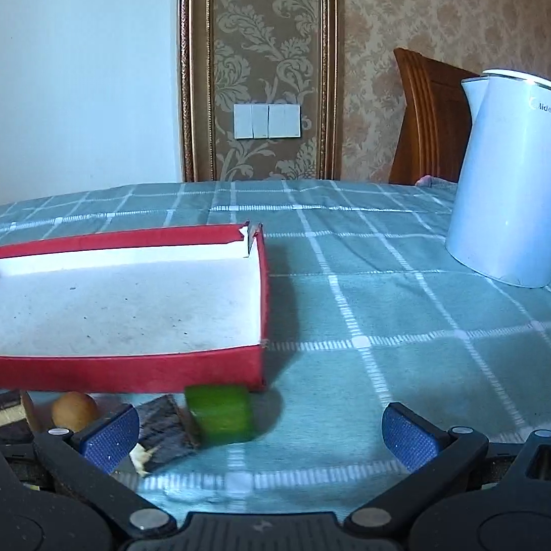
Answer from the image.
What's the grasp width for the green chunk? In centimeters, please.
3
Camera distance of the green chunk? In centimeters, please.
18
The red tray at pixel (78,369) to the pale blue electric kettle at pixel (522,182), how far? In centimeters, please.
43
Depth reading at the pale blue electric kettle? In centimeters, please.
31
